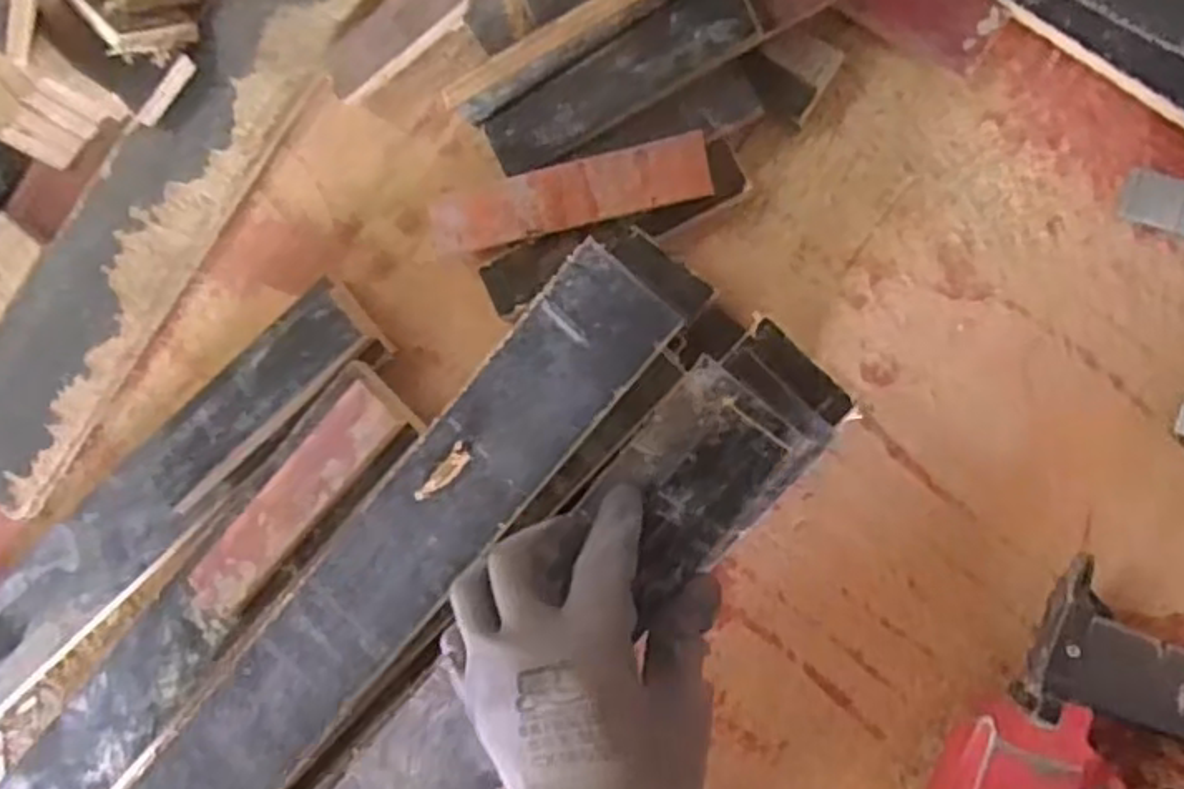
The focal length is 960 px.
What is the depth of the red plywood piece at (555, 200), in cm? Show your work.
Edges: (432, 229), (708, 161)
Actual size ≈ 16.0 cm
Size in the image = √((708 − 432)² + (229 − 161)²) = 284 px
Distance from the camera = focal length × actual size / size in the image = 960 × 16.0 / 284 = 54.1 cm
